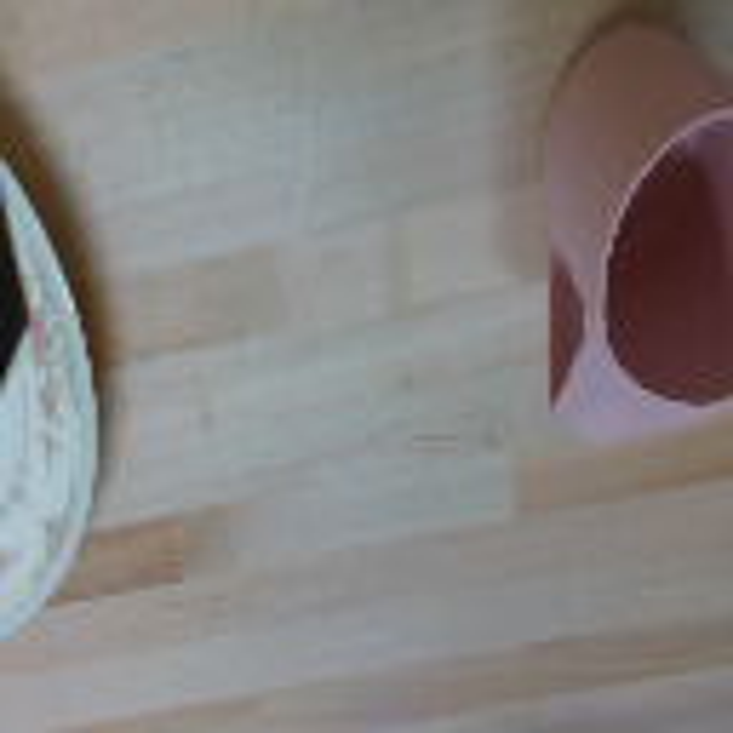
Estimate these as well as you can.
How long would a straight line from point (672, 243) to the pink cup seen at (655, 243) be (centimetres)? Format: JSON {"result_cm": 0.8}
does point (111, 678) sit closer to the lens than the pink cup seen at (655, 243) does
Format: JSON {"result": false}
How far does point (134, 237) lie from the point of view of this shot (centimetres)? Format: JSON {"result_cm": 34.5}
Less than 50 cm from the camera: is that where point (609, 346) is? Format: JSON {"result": true}
